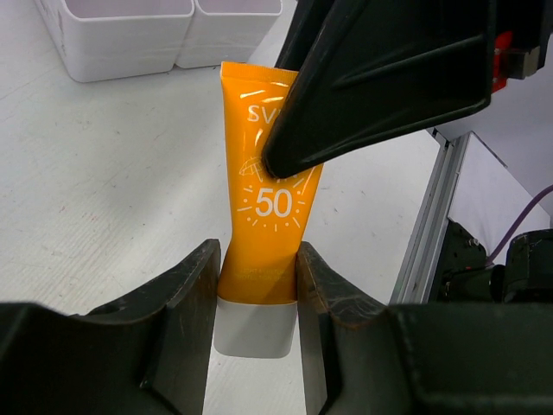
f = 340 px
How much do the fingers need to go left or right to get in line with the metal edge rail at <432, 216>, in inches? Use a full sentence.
To line the gripper up with the metal edge rail at <432, 216>, it needs to move 8.7 in right.
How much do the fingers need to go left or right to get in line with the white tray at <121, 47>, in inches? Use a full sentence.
To line the gripper up with the white tray at <121, 47>, it needs to move 4.4 in left.
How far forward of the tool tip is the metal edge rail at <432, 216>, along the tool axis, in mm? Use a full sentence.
For the fingertips to be even with the metal edge rail at <432, 216>, the arm must advance 199 mm.
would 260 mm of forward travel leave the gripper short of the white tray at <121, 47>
No.
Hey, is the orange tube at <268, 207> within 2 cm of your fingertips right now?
No.
